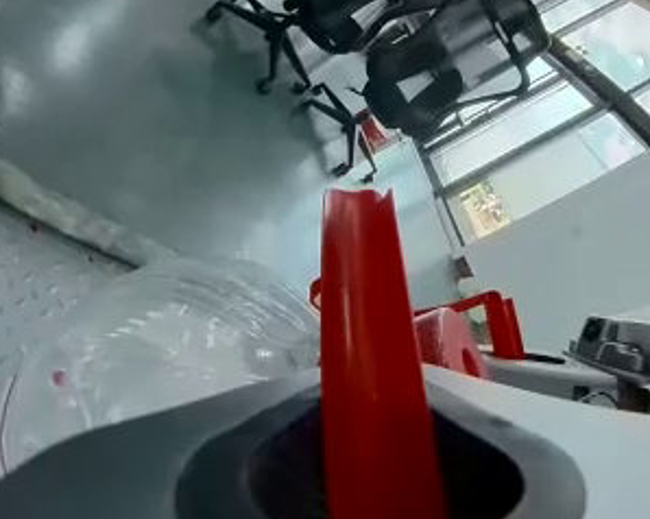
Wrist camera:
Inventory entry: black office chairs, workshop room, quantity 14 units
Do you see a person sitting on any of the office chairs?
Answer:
No, nobody is sitting there.
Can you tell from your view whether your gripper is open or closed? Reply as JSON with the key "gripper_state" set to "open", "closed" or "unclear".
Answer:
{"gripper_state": "unclear"}
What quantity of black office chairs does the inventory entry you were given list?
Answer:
The entry lists 14 units.
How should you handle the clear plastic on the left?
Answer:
Gently, without snagging or tearing it.
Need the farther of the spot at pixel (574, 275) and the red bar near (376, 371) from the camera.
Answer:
the spot at pixel (574, 275)
